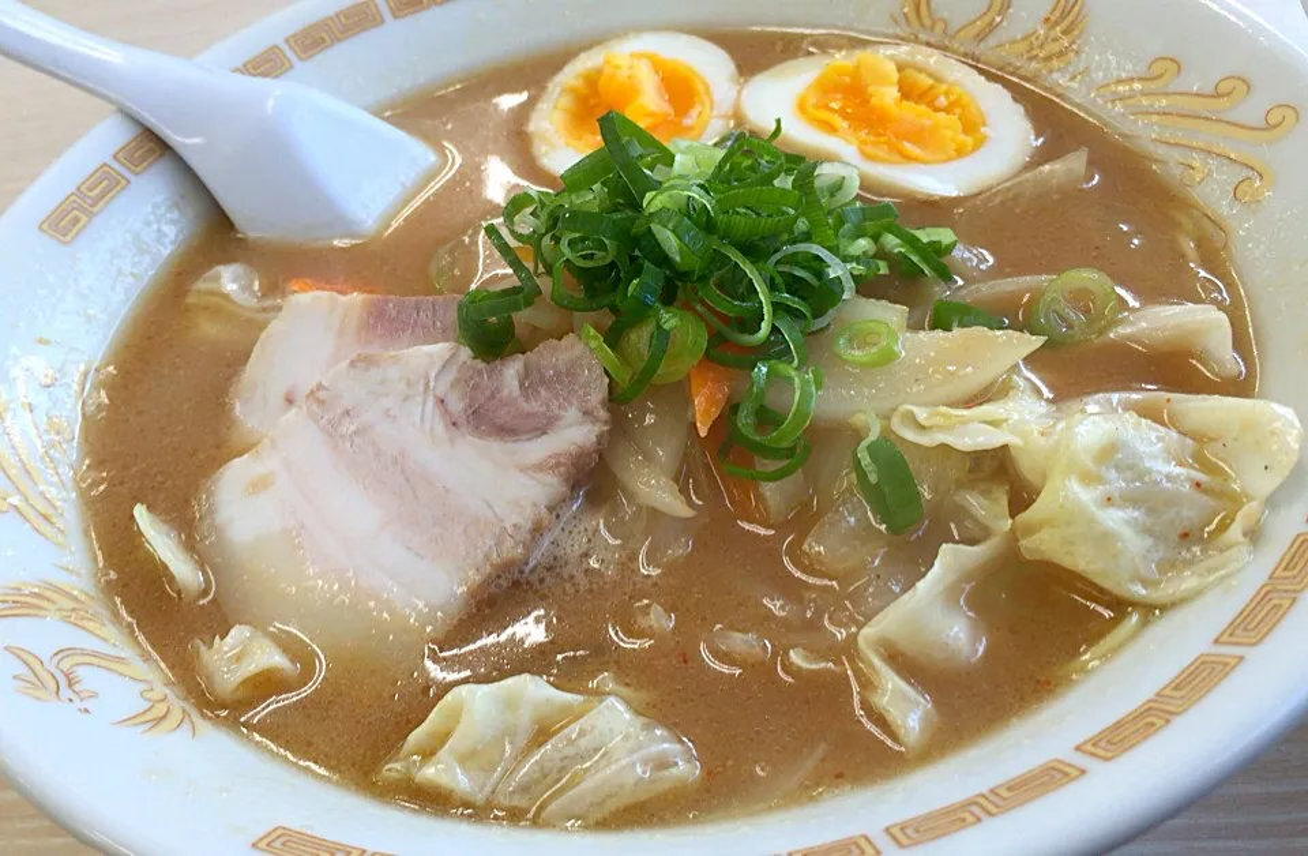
(1) Which one is more distant from the lens: the green onion garnish at column 705, row 271 or the carrot slice at column 323, row 286?
Solution: The carrot slice
(2) Estimate the distance from the camera to the pork meat slice at column 403, row 490. Measure in inches.
Solution: 8.3 inches
(3) Depth estimate for the soft-boiled egg half at column 895, row 120, please. Measure in inches.
Solution: 10.5 inches
(4) Are the camera and the boiled cabbage piece at column 1132, row 480 separated by more than 11 inches?
Solution: No
(5) For the log: distance between the pork meat slice at column 403, row 490 and the soft-boiled egg half at column 895, row 120 in inches?
Solution: 4.6 inches
(6) How far is pixel column 224, row 445 from me, looking through this camera in inches?
Solution: 9.1 inches
